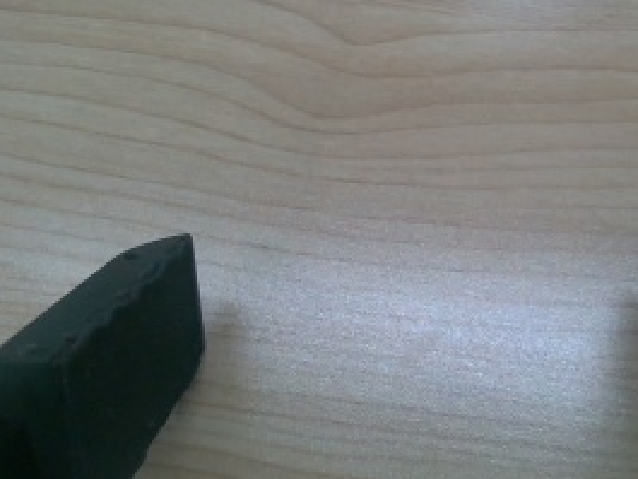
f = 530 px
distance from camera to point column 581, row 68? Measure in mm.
123 millimetres
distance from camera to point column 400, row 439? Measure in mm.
94 millimetres
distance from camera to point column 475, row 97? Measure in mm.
123 millimetres
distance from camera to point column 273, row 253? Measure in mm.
112 millimetres
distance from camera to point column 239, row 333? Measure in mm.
106 millimetres
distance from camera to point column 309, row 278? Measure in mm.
109 millimetres
